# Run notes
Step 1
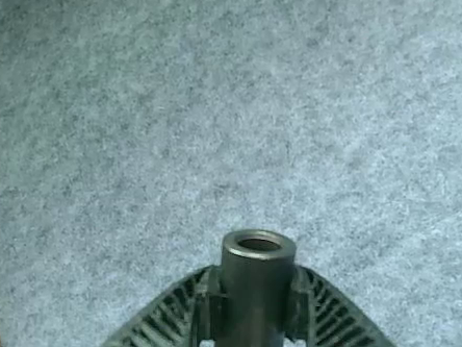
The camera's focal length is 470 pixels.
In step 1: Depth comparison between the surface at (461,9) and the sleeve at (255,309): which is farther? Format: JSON {"value": "surface at (461,9)"}
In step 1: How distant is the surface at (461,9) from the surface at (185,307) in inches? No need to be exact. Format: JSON {"value_in": 7}
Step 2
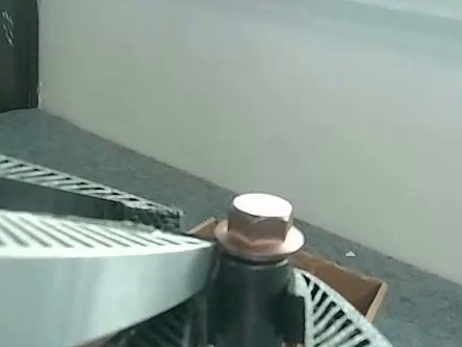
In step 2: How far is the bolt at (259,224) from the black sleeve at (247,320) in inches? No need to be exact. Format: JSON {"value_in": 1}
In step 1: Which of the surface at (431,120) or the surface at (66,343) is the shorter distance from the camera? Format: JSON {"value": "surface at (431,120)"}
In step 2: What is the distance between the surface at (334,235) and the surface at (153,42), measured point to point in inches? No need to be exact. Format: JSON {"value_in": 13}
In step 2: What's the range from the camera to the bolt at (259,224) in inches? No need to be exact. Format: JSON {"value_in": 4}
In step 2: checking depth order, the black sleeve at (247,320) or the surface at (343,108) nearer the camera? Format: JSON {"value": "black sleeve at (247,320)"}
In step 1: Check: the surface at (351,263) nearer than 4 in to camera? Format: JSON {"value": false}
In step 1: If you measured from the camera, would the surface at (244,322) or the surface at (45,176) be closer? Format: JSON {"value": "surface at (244,322)"}
